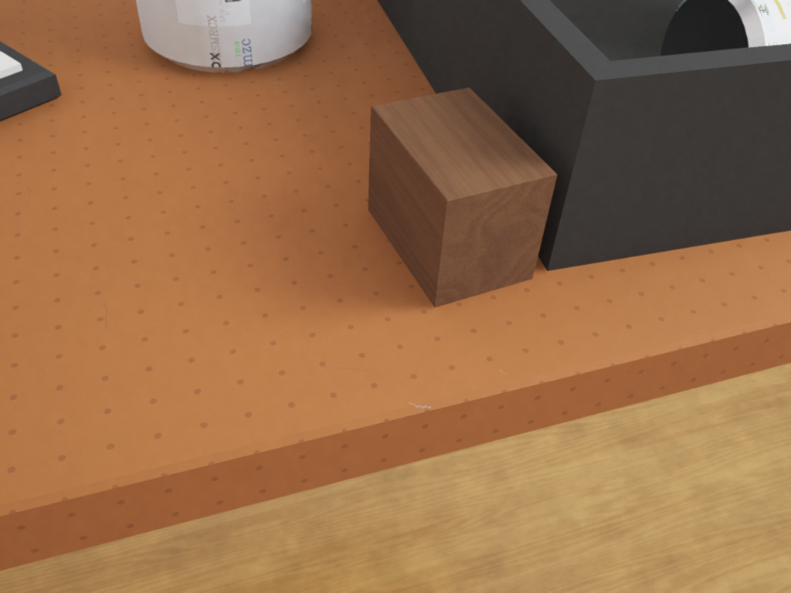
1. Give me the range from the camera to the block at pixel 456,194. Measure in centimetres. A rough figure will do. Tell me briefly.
Roughly 23 cm.
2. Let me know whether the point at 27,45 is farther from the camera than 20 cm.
yes
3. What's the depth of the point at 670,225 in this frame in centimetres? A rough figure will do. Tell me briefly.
Maybe 27 cm.
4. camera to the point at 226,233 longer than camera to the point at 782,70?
yes
